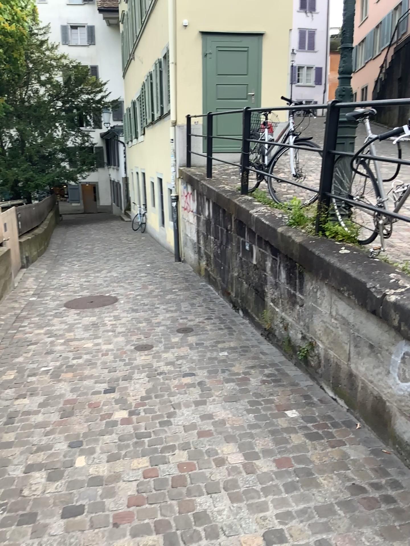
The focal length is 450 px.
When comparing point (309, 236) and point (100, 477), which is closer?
point (100, 477)

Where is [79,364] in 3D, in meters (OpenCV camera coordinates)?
(-1.11, 0.87, 4.04)

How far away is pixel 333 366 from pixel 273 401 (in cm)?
49

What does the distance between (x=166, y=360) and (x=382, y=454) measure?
202 cm

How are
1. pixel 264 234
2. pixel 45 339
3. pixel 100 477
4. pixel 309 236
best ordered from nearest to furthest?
pixel 100 477 → pixel 309 236 → pixel 264 234 → pixel 45 339

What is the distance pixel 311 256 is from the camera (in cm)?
328

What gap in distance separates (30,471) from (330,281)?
2.18 m

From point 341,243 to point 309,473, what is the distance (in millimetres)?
1576

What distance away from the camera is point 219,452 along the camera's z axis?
104 inches

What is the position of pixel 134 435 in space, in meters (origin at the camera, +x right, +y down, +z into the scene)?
(-0.44, 1.06, 2.86)

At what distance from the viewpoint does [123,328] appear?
196 inches

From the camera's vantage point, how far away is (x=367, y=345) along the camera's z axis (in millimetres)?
2752

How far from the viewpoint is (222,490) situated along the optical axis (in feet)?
7.55

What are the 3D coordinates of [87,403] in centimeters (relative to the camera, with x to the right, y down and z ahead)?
(-85, 99, 331)

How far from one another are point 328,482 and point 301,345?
4.99ft

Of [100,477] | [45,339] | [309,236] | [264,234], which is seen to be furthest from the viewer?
[45,339]

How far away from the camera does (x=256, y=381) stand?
356cm

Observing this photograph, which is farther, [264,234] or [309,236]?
[264,234]

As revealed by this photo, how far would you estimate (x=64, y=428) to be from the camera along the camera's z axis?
2.97 metres

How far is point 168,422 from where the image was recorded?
9.80 ft

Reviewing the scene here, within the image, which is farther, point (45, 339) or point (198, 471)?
point (45, 339)

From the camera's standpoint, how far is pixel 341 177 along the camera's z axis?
3.54m

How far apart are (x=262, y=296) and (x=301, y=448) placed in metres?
2.14
